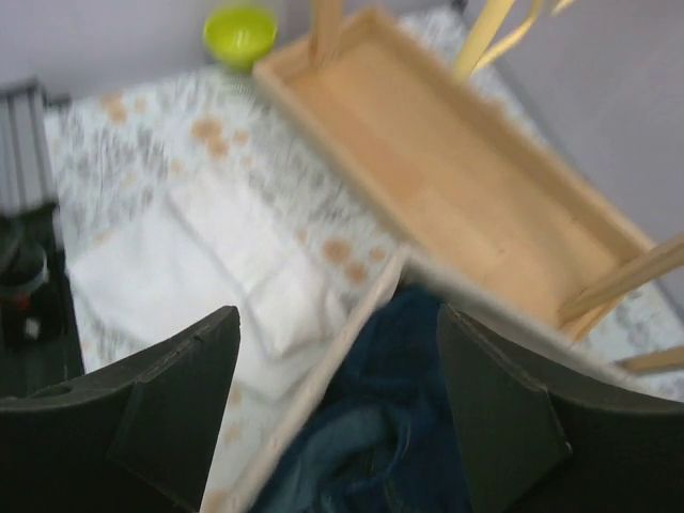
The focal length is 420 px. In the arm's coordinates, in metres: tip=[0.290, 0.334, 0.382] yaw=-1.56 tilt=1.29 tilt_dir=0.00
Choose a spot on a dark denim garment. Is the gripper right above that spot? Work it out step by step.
Dark denim garment: at (376, 449)
Going straight down, the gripper lands at: (332, 394)
Gap right in the picture ≈ 0.040 m
Gap up in the picture ≈ -0.044 m
Picture right, in the arm's axes = (cos(yaw), sin(yaw)) = (cos(-1.56), sin(-1.56)) = (0.011, -1.000)
Picture up, in the arm's axes = (-sin(yaw), cos(yaw)) = (1.000, 0.011)
Move = gap right × picture right + gap up × picture up = 0.040 × (0.011, -1.000) + (-0.044) × (1.000, 0.011) = (-0.044, -0.040) m
Target = tip + move = (0.290, 0.334) + (-0.044, -0.040) = (0.246, 0.294) m
Length of the move = √((-0.044)² + (-0.040)²) = 0.059 m
Lined up (within 0.02 m)? 0.059 ≥ 0.02, so no
